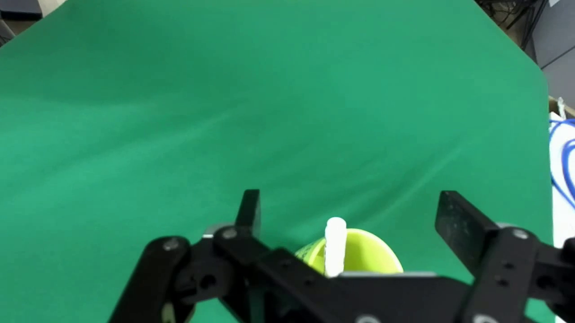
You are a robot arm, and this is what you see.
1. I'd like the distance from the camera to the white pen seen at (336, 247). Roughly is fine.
24 cm
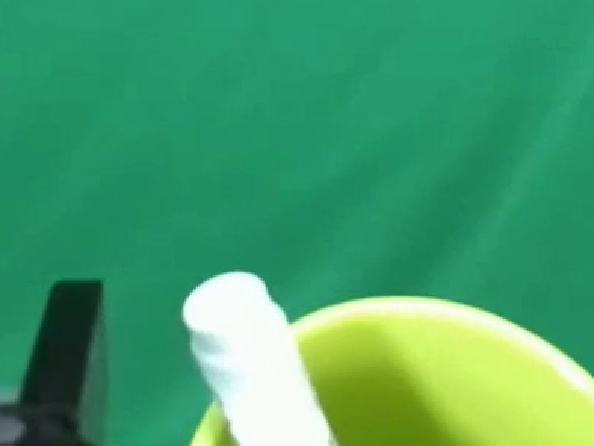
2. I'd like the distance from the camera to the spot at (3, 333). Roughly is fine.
28 cm
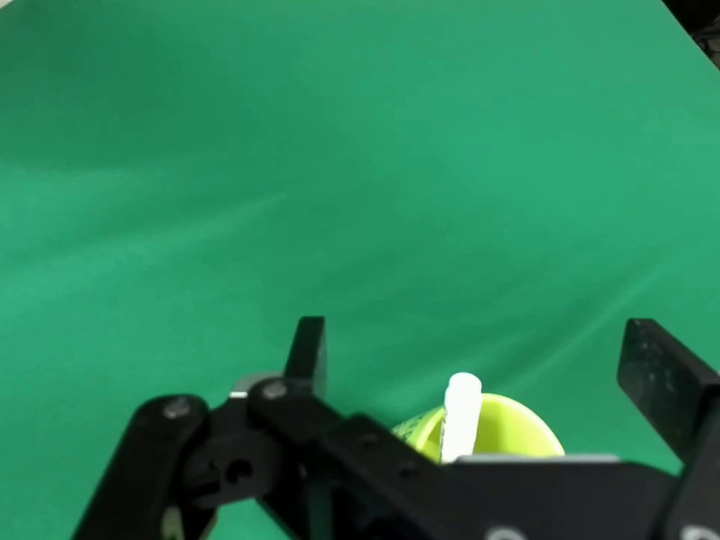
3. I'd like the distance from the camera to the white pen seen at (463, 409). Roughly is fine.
23 cm
